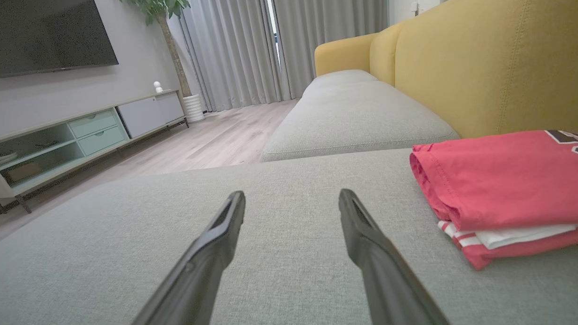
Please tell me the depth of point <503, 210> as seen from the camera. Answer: Roughly 18.6 cm.
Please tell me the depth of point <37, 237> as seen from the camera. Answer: Roughly 36.7 cm.
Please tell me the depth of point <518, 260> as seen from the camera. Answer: Roughly 18.2 cm.
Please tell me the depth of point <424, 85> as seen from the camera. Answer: Roughly 90.9 cm.
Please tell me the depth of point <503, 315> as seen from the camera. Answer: Roughly 14.9 cm.
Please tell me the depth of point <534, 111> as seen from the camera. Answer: Roughly 46.2 cm.
